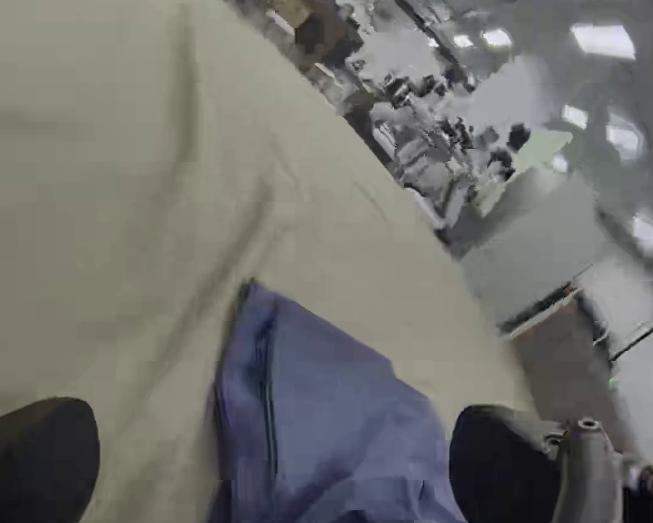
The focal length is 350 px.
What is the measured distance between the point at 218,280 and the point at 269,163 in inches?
7.70

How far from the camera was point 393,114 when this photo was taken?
3678 millimetres

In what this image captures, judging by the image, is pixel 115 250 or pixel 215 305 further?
pixel 215 305

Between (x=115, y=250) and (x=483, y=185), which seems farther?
(x=483, y=185)

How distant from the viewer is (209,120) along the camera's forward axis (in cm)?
30.1

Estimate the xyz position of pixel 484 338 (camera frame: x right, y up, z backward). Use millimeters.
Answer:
(441, -214, -915)

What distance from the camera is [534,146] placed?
3.54 m

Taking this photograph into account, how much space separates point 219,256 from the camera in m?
0.21

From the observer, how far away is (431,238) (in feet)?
3.44

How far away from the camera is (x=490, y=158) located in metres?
2.91

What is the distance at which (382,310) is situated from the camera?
1.241ft

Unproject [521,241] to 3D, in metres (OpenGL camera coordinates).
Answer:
(1.960, 0.172, -3.241)

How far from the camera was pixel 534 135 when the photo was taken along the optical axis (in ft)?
12.18

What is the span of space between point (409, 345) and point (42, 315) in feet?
1.19

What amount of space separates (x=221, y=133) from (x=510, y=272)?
12.118 ft

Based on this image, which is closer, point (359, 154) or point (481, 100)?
point (359, 154)

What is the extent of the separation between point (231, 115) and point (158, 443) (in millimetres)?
329

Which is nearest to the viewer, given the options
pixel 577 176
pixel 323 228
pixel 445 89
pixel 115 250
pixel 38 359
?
pixel 38 359

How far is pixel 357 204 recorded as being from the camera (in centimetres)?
54.0

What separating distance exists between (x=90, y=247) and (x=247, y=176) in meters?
0.18

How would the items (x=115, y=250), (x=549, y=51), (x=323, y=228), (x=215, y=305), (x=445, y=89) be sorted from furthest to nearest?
1. (x=549, y=51)
2. (x=445, y=89)
3. (x=323, y=228)
4. (x=215, y=305)
5. (x=115, y=250)

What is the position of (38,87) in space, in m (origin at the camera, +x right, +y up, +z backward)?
(-0.169, 0.104, -0.145)
